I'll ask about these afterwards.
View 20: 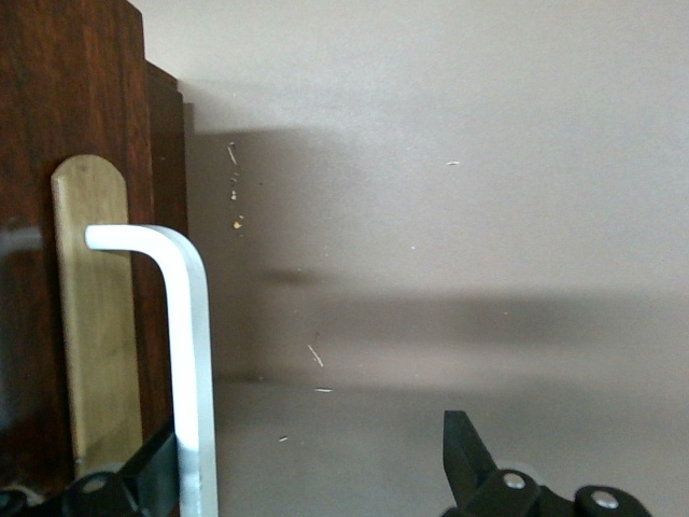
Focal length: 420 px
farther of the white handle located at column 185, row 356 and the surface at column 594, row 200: surface at column 594, row 200
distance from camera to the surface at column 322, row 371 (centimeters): 27.8
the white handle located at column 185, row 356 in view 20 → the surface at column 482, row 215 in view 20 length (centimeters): 18.7
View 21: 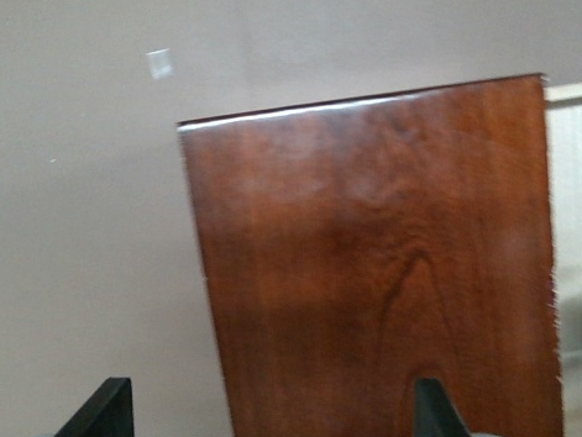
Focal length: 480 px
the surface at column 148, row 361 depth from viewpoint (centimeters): 58.4
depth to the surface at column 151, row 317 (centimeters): 57.4
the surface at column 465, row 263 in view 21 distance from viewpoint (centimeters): 34.4
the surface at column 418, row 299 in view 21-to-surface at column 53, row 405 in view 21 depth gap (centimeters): 24.7
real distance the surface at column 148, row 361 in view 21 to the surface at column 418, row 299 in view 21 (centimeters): 37.1
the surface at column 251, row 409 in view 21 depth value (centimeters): 36.8
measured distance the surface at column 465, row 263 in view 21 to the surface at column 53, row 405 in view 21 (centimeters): 52.6
